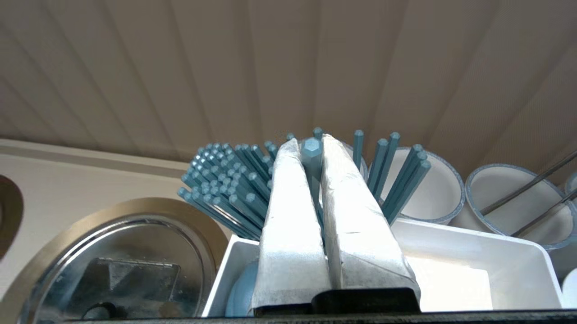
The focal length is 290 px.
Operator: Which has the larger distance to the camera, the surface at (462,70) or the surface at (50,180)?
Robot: The surface at (50,180).
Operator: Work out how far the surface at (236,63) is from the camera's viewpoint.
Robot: Approx. 32.0 centimeters.
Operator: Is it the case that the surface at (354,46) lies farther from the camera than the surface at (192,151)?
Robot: No.
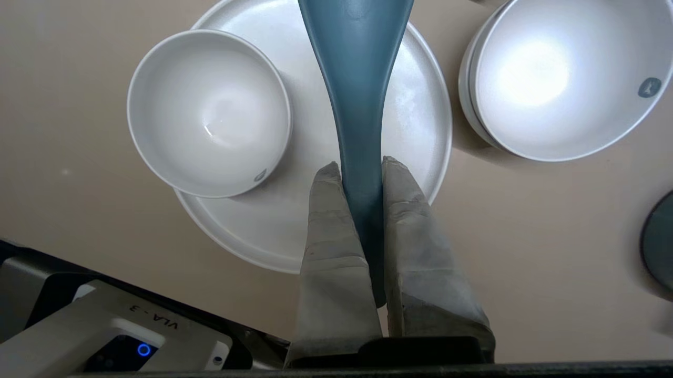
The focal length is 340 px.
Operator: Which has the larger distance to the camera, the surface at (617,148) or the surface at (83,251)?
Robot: The surface at (83,251).
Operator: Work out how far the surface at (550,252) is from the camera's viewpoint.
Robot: Approx. 31.0 centimeters.
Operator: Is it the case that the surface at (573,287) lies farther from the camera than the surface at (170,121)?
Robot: Yes.
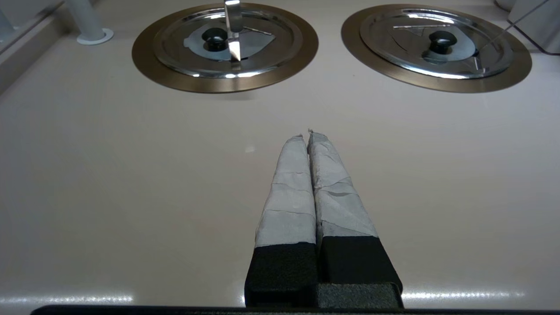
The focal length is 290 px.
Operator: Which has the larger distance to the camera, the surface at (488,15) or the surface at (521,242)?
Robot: The surface at (488,15).
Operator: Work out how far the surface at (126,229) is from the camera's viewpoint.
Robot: Approx. 26.2 centimeters.
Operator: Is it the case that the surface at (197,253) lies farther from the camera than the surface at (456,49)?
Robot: No.
